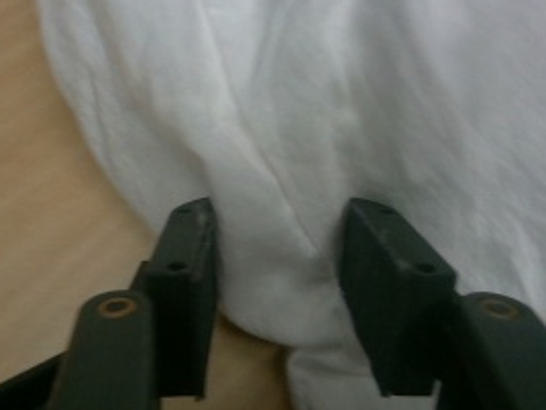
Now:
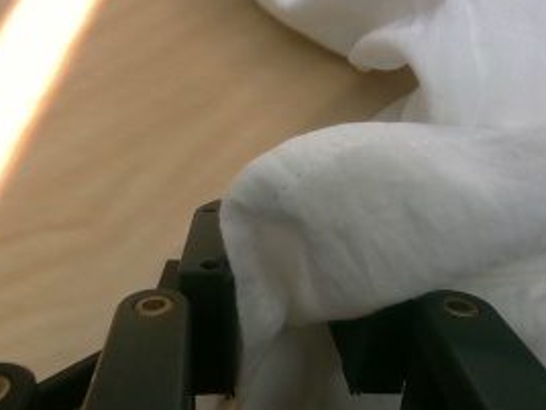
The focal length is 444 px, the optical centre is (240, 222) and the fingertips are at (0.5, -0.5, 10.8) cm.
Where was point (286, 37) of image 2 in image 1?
[113, 205]
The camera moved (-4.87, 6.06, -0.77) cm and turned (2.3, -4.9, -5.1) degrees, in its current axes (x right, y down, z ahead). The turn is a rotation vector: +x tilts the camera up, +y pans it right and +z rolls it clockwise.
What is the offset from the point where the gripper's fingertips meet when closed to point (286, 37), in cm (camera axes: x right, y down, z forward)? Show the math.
Same point in image 1: (113, 205)
Lens distortion: small
Without the rotation = (113, 205) rotated by (-2.3, 4.9, 5.1) degrees = (154, 214)
Shift in y = 214 - 37 = 177 px
Pixels from centre = 214 - 222 = -8 px
Depth = (focal length * move down - pixels from centre * move ahead) / shift = (444 * 6.06 - (-8) * (-0.77)) / 177 = (2690.64 - 6.16) / 177 = 2684.48 / 177 = 15.2 cm
Right of the camera = (x - centre x) * depth / focal length = (286 - 240) * 15.2 / 444 = 1.6 cm
Down from the camera = (y - centre y) * depth / focal length = (37 - 222) * 15.2 / 444 = -6.3 cm
Offset = (right, down, depth) - fingertips = (1.6, -6.3, 15.2) - (0.5, -0.5, 10.8) = (1.1, -5.8, 4.4) cm
Between the fingers? no
